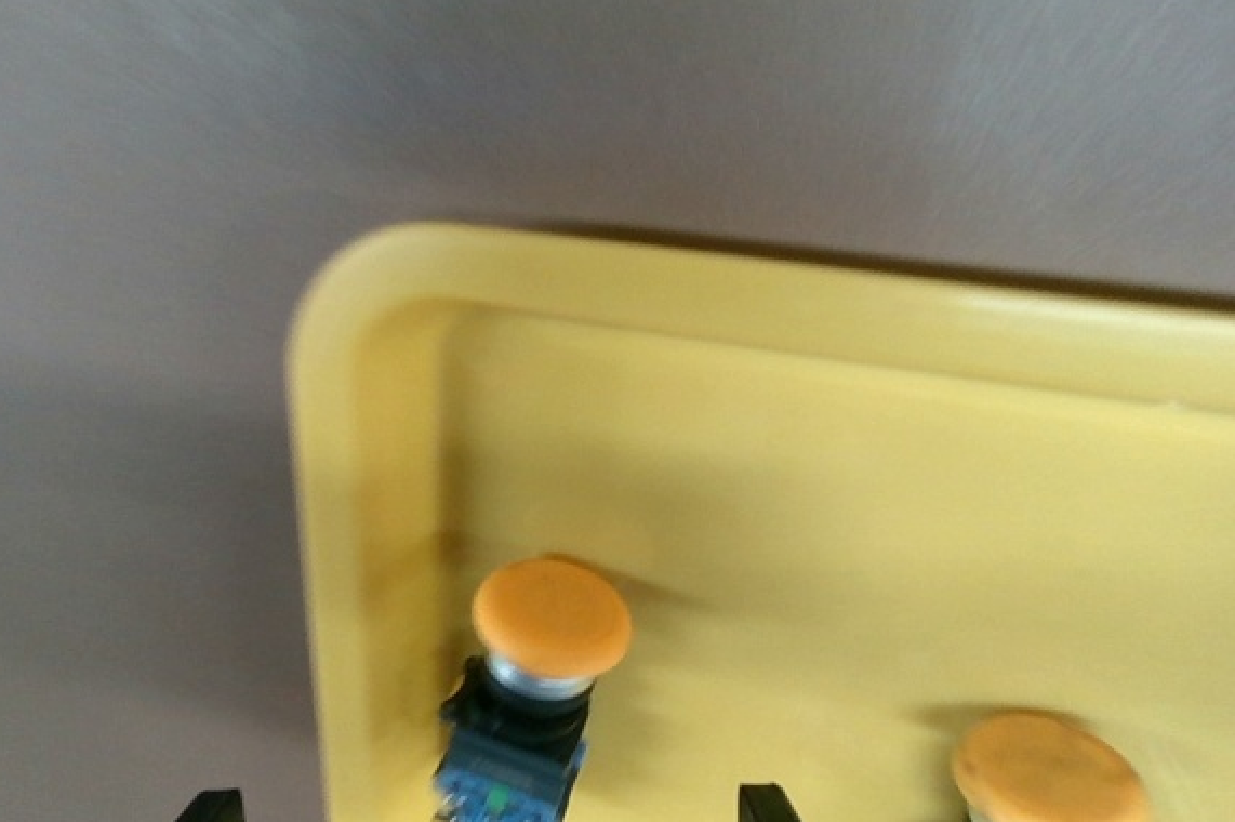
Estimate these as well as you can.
Q1. Horizontally in the photo, is the path from the yellow tray at pixel (885, 509) to the orange-yellow button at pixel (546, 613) to the right or to the left?
A1. Left.

Q2. Does the orange-yellow button exceed the width that fits between gripper fingers opened to 2 cm? Write 1 for yes and 0 for no.
A2. 1

